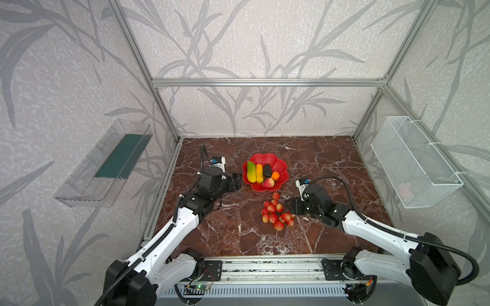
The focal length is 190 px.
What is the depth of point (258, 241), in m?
0.835
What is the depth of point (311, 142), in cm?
121.9
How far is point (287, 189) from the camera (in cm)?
99.7
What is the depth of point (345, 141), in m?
1.221
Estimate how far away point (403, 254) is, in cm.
44.8
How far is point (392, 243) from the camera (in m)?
0.467
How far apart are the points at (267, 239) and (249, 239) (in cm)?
8.0
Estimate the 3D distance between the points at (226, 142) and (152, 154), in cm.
42.6
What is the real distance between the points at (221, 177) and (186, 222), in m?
0.179
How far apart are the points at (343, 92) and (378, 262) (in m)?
0.825
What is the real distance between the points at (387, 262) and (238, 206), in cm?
61.7
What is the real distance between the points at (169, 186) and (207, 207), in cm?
55.3
